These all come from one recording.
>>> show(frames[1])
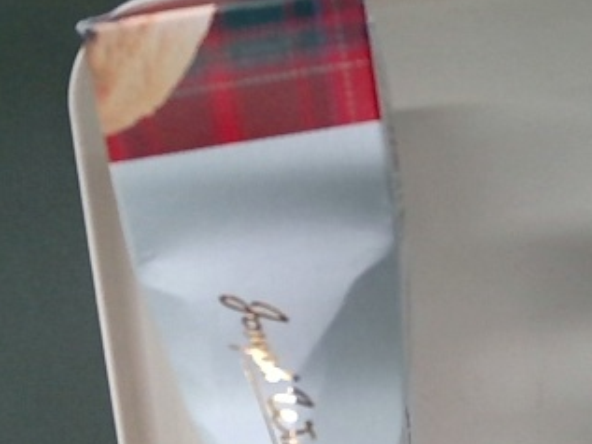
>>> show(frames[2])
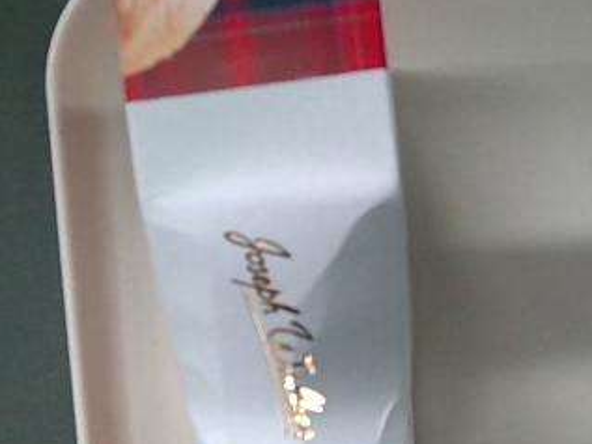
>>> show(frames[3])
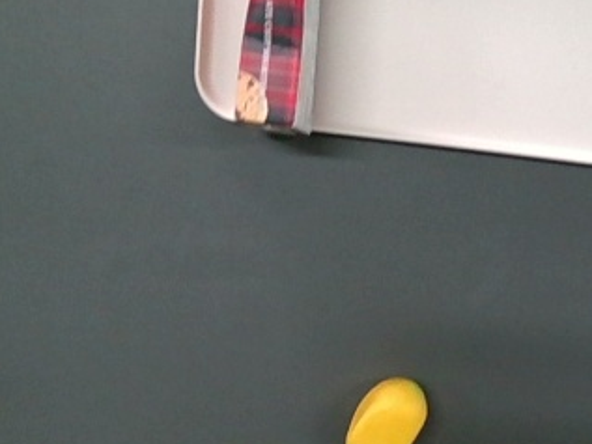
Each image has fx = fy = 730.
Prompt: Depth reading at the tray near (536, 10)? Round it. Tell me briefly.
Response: 52 centimeters from the camera.

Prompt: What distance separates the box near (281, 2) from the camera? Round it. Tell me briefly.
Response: 49 centimeters.

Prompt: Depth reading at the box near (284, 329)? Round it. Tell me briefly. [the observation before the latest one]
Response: Close to 10 centimeters.

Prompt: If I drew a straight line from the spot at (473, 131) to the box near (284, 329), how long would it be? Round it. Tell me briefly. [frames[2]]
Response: I'd say 10 centimeters.

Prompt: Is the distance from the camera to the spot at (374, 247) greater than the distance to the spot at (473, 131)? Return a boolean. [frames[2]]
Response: false

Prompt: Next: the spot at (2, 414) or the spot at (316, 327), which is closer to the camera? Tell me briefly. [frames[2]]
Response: The spot at (316, 327) is closer to the camera.

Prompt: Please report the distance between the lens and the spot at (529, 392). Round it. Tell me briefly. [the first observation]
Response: Approximately 23 centimeters.

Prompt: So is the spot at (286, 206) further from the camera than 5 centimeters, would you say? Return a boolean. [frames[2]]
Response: true

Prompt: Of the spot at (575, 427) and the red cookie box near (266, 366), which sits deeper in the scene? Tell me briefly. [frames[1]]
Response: That's the spot at (575, 427).

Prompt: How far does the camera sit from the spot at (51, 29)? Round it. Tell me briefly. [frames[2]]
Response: Roughly 20 centimeters.

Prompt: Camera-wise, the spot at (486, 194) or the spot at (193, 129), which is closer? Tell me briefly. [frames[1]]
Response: The spot at (193, 129) sits closer.

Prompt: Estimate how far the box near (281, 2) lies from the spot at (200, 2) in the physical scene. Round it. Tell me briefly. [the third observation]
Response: Estimated: 8 centimeters.

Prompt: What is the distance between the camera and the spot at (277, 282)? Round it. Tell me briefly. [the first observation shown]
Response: Approximately 10 centimeters.

